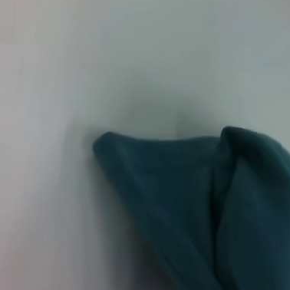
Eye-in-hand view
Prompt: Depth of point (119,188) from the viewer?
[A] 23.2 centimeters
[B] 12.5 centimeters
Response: A

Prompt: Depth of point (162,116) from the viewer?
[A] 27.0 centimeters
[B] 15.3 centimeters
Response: A

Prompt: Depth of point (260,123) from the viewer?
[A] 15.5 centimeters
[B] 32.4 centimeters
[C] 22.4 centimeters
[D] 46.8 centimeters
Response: B

